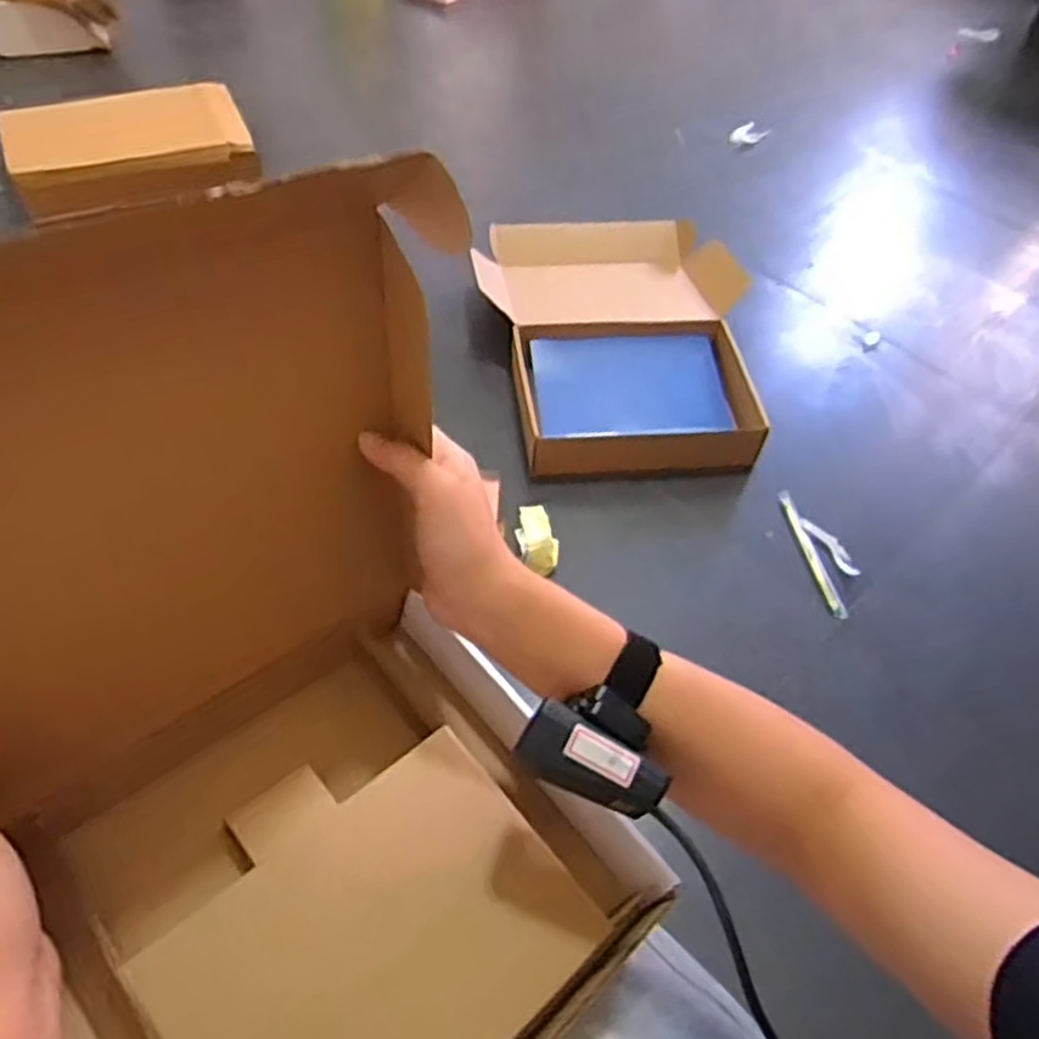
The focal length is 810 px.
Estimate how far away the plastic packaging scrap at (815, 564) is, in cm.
116.8
